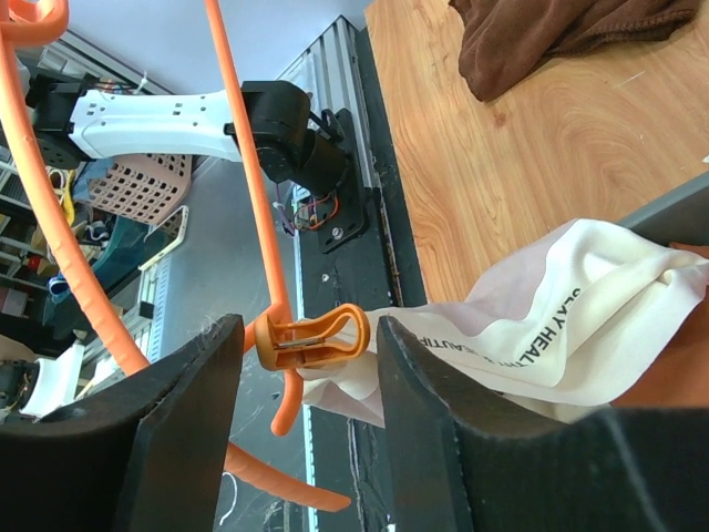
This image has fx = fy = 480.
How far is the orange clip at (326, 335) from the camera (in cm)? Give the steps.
Physical span ≈ 3.8 cm
Edges: (255, 343), (369, 331)
Apparent span = √((369 − 255)² + (343 − 331)²) = 115 px
Distance from the camera = focal length × physical span ÷ apparent span = 480 × 3.8 ÷ 115 = 15.9 cm
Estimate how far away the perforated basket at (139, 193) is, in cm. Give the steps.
Physical span ≈ 14.0 cm
Edges: (107, 175), (184, 196)
Apparent span = √((184 − 107)² + (196 − 175)²) = 80 px
Distance from the camera = focal length × physical span ÷ apparent span = 480 × 14.0 ÷ 80 = 84.0 cm
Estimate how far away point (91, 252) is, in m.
1.07
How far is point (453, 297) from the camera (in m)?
0.41
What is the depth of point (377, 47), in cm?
63.4
